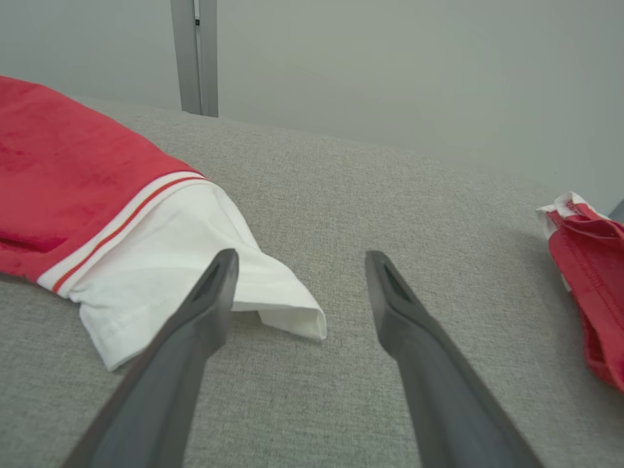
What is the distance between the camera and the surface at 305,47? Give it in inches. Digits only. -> 21.9
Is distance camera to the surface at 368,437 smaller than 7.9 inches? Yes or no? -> Yes.
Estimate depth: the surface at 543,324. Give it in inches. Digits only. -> 8.1
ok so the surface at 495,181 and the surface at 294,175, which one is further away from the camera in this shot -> surface at 495,181
